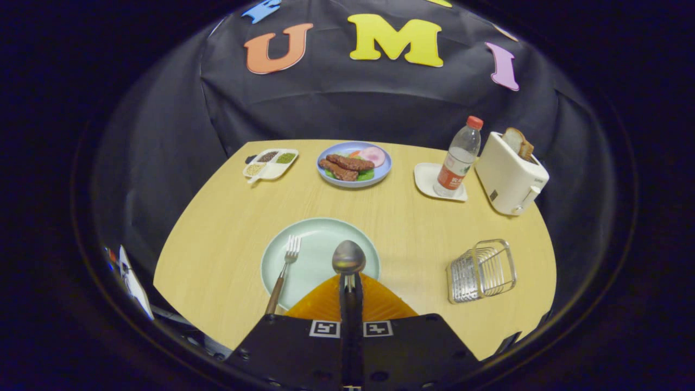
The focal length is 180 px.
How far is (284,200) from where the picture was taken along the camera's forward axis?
16.13 inches

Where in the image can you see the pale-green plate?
[314, 244]

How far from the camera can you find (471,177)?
1.497ft

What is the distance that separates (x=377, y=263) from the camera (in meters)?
0.272

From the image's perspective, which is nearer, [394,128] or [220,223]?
[220,223]

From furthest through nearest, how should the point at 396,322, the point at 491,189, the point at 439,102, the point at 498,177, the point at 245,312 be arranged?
the point at 439,102, the point at 491,189, the point at 498,177, the point at 245,312, the point at 396,322

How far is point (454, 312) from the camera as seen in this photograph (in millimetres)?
206

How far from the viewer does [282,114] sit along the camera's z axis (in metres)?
0.625

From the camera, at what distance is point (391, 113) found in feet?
1.909

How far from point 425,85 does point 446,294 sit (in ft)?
2.353

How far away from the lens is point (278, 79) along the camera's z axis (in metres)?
0.485

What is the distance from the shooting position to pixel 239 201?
406 millimetres

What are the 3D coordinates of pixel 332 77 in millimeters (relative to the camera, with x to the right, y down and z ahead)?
(-74, -519, 489)

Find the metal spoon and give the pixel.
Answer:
(348, 257)

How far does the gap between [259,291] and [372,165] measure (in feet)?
1.423

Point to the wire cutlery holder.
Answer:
[482, 270]

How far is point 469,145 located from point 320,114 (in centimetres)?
57.3

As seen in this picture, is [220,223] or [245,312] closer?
[245,312]

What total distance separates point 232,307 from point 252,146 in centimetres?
68.0

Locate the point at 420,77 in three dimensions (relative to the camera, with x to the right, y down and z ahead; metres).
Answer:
(0.245, -0.507, 0.436)
